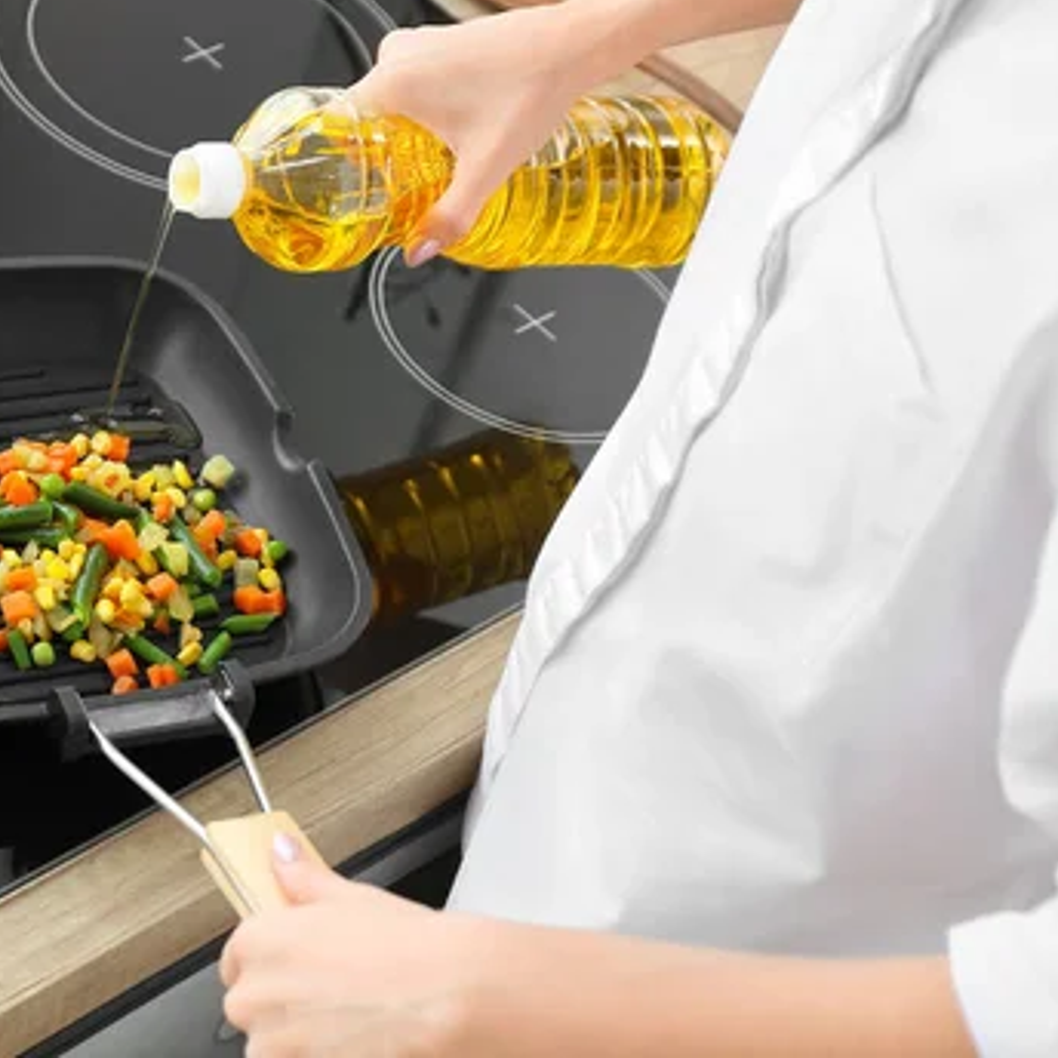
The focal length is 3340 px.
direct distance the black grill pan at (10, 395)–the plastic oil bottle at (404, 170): 0.20 m.
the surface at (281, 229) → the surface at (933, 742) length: 0.41 m.
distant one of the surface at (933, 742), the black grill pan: The black grill pan.
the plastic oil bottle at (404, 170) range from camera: 1.45 m.
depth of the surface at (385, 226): 1.47 m.
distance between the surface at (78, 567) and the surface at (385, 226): 0.22 m.
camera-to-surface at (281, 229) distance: 1.47 m.
